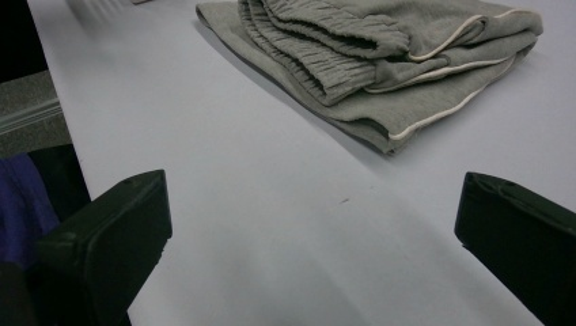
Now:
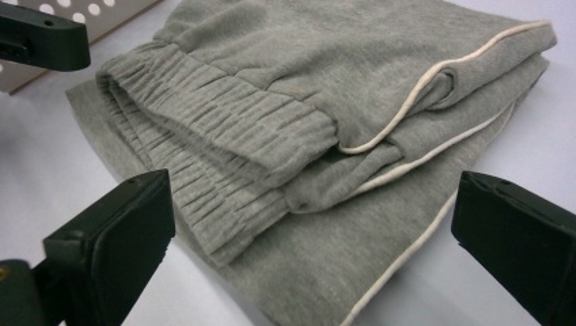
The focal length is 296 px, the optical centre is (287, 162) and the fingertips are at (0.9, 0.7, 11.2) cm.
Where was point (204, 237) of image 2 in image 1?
[325, 78]
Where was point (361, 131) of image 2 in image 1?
[423, 48]
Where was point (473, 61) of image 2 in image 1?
[497, 19]
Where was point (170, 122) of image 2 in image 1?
[297, 24]
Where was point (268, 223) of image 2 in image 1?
[362, 83]
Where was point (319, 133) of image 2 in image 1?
[402, 39]
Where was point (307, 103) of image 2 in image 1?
[392, 27]
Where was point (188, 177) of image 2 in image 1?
[311, 51]
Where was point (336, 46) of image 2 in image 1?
[412, 2]
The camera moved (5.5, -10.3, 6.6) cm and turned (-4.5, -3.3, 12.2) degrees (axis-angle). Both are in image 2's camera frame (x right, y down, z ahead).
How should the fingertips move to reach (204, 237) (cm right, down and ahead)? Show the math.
Same point in image 1: (325, 78)
Lens distortion: small
With the camera's turn undone = (325, 78) rotated by (4.5, 3.3, -12.2) degrees = (322, 43)
Disparity in y = 43 - 237 = -194 px
Pixels from centre = 43 - 162 = -119 px
Depth = (focal length · move down - pixels from centre · move ahead) / disparity = (296 · (-10.3) - (-119) · 6.6) / (-194) = (-3048.8 - (-785.4)) / (-194) = -2263.4 / (-194) = 11.7 cm
Right of the camera = (x - centre x) · depth / focal length = (204 - 287) · 11.7 / 296 = -3.3 cm
Down from the camera = (y - centre y) · depth / focal length = (237 - 162) · 11.7 / 296 = 3.0 cm
From the fingertips = (right, down, depth) - fingertips = (-3.3, 3.0, 11.7) - (0.9, 0.7, 11.2) = (-4.2, 2.3, 0.5) cm
Would the fingertips close on that exact spot? no
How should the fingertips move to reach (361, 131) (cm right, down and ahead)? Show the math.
Same point in image 1: (423, 48)
Lens distortion: small
With the camera's turn undone = (423, 48) rotated by (4.5, 3.3, -12.2) degrees = (418, -13)
Disparity in y = -13 - 131 = -144 px
Pixels from centre = -13 - 162 = -175 px
Depth = (focal length · move down - pixels from centre · move ahead) / disparity = (296 · (-10.3) - (-175) · 6.6) / (-144) = (-3048.8 - (-1155)) / (-144) = -1893.8 / (-144) = 13.2 cm
Right of the camera = (x - centre x) · depth / focal length = (361 - 287) · 13.2 / 296 = 3.3 cm
Down from the camera = (y - centre y) · depth / focal length = (131 - 162) · 13.2 / 296 = -1.4 cm
From the fingertips = (right, down, depth) - fingertips = (3.3, -1.4, 13.2) - (0.9, 0.7, 11.2) = (2.4, -2.1, 2.0) cm
Would the fingertips close on that exact spot? no
